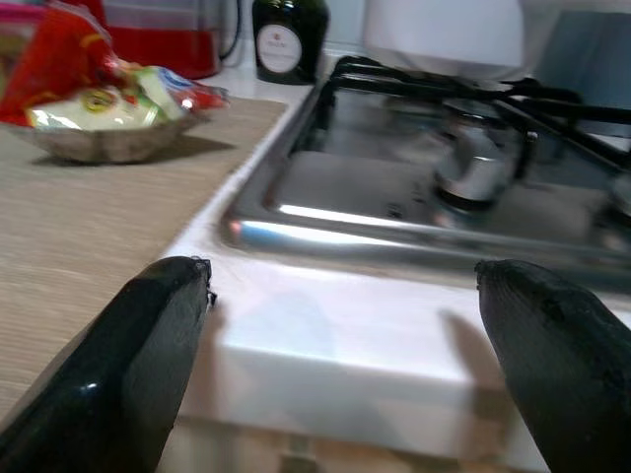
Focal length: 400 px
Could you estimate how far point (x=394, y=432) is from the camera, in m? The depth is 0.115 m.
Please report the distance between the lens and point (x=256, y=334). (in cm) It's 11.3 cm away.
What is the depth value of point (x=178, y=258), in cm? 9.2 cm, roughly.
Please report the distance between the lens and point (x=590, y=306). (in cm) About 7.0 cm from the camera.
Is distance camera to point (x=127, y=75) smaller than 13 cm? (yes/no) No.
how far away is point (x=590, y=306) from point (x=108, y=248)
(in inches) roughly 5.4 in
